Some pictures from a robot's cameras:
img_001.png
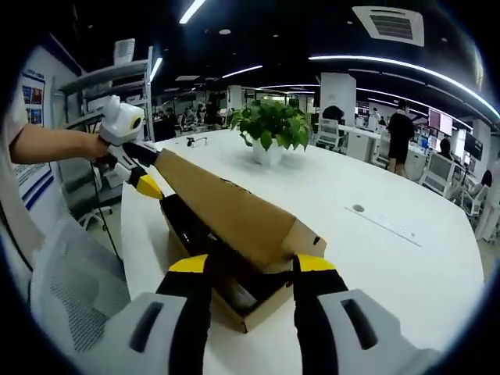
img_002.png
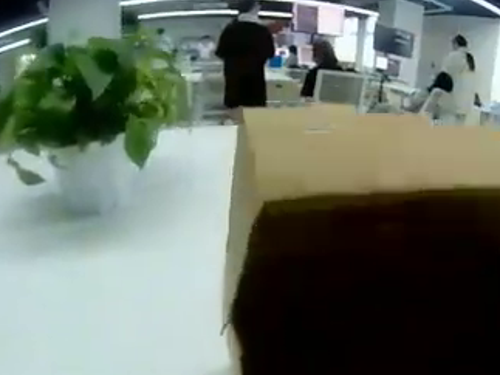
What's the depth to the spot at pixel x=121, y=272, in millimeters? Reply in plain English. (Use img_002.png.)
Roughly 380mm from the viewpoint.
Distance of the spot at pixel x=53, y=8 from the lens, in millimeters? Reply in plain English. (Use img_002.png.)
I'd estimate 4111mm.
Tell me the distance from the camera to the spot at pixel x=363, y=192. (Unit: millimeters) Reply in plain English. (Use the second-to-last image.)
Looks like 509mm.
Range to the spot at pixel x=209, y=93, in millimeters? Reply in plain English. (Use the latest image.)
It's 3075mm away.
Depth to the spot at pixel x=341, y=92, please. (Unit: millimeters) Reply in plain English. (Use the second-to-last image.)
The spot at pixel x=341, y=92 sits about 4206mm away.
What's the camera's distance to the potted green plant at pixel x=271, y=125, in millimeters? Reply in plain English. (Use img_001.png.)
It's 622mm away.
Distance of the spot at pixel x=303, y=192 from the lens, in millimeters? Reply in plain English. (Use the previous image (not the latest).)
The spot at pixel x=303, y=192 sits about 521mm away.
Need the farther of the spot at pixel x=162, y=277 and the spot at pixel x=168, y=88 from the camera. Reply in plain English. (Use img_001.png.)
That's the spot at pixel x=168, y=88.
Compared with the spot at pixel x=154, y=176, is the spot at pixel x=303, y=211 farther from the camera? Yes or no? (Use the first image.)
No.
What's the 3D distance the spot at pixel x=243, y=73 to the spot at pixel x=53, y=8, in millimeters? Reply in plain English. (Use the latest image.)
4062mm
